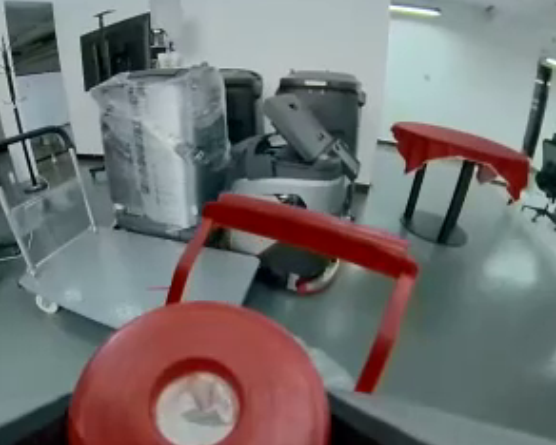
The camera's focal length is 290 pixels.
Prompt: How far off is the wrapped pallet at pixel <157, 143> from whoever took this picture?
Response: 137 cm

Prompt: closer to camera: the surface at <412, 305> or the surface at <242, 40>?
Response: the surface at <412, 305>

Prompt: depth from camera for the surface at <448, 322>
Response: 143 cm

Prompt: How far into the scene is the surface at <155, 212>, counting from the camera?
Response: 152 cm

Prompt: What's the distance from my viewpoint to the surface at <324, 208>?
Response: 128 cm

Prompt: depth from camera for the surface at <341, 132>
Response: 191 cm

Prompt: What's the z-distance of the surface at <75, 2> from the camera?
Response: 262 cm

